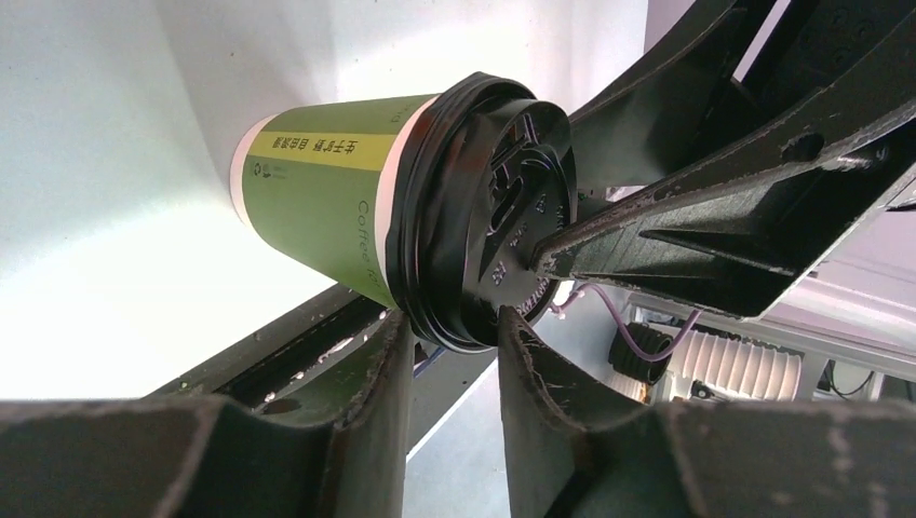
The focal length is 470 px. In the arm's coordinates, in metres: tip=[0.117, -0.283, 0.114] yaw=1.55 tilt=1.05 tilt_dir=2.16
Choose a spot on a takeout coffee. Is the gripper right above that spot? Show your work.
Takeout coffee: at (324, 205)
Where the gripper would land: (257, 252)
Offset right in the picture ≈ -0.016 m (measured parallel to the ground, though from here the point appears right of the landing spot)
Offset up in the picture ≈ 0.034 m
Picture right, in the arm's axes = (cos(yaw), sin(yaw)) = (cos(1.55), sin(1.55)) = (0.021, 1.000)
Picture up, in the arm's axes = (-sin(yaw), cos(yaw)) = (-1.000, 0.021)
Move = offset right * picture right + offset up * picture up = -0.016 * (0.021, 1.000) + 0.034 * (-1.000, 0.021) = (-0.034, -0.015) m
Goal = tip + move = (0.117, -0.283) + (-0.034, -0.015) = (0.083, -0.298) m
Distance to move = sqrt((-0.034)^2 + (-0.015)^2) = 0.037 m
Lined up (within 0.02 m)? 0.037 >= 0.02, so no
